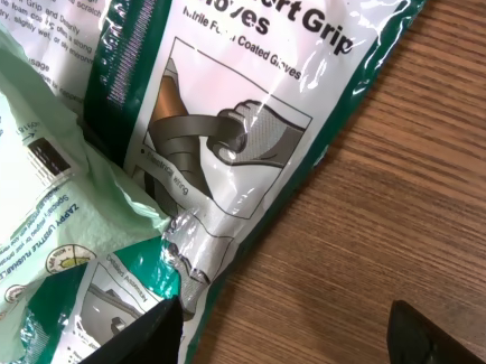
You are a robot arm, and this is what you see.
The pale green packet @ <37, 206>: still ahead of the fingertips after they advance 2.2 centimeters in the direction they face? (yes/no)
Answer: no
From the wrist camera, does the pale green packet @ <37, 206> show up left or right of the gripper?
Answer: Hmm, left.
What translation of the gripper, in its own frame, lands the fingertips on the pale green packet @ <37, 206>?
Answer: Shift 6.5 centimeters to the left, 2.6 centimeters up and 1.2 centimeters forward.
